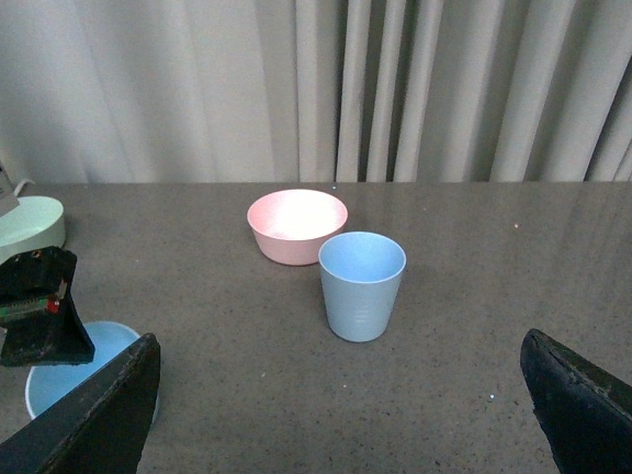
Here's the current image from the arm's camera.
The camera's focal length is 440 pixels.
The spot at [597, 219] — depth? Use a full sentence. The distance from the camera to the spot at [597, 219] is 610 mm.
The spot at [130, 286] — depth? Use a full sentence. The distance from the camera to the spot at [130, 286] is 480 mm.
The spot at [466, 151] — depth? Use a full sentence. The distance from the camera to the spot at [466, 151] is 677 mm.
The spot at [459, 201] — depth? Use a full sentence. The distance from the camera to the spot at [459, 201] is 655 mm.
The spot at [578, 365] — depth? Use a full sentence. The distance from the camera to the spot at [578, 365] is 84 mm.
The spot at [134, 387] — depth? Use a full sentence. The distance from the camera to the spot at [134, 387] is 83 mm.
